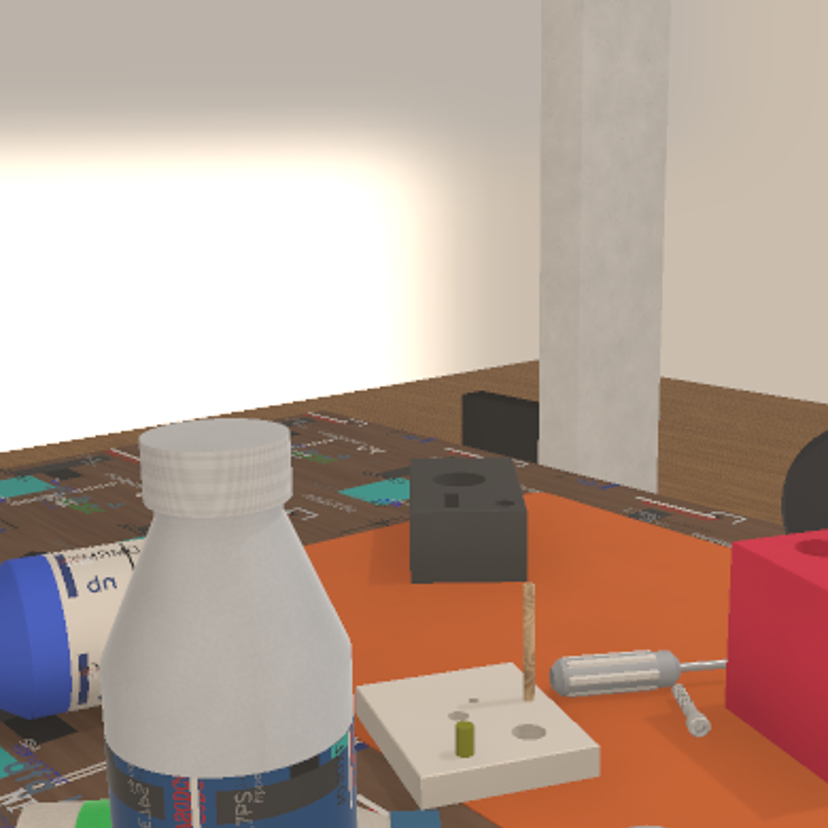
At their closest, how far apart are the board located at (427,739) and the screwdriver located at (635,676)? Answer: ~1 centimeter
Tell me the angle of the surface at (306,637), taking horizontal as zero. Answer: ~67°
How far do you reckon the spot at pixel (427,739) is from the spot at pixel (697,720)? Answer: ~10 centimeters
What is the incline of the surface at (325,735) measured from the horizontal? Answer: ~90°
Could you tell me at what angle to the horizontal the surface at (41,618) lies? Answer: ~58°
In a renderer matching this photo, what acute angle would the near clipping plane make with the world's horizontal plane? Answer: ~78°
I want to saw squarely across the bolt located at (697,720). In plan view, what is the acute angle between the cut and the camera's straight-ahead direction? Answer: ~88°
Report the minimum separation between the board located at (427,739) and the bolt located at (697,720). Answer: ~4 centimeters
